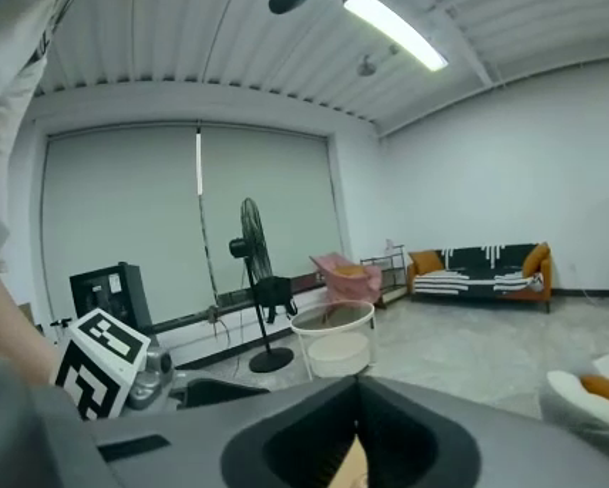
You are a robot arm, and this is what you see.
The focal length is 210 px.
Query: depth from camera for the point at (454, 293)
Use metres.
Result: 1.99
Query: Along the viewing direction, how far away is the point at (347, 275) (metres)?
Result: 2.42
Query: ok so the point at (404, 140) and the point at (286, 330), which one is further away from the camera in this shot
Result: point at (404, 140)
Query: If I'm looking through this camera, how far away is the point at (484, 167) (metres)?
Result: 2.10
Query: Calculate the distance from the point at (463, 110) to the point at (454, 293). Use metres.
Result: 2.55
